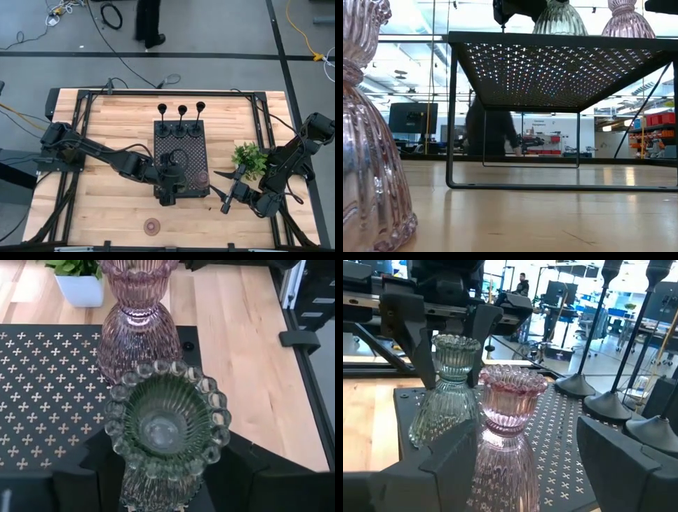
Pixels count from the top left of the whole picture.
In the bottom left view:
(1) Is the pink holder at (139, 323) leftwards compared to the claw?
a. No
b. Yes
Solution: b. Yes
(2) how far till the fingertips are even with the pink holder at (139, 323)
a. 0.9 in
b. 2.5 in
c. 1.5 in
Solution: c. 1.5 in
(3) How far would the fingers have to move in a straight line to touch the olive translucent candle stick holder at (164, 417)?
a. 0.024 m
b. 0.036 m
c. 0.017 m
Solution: b. 0.036 m
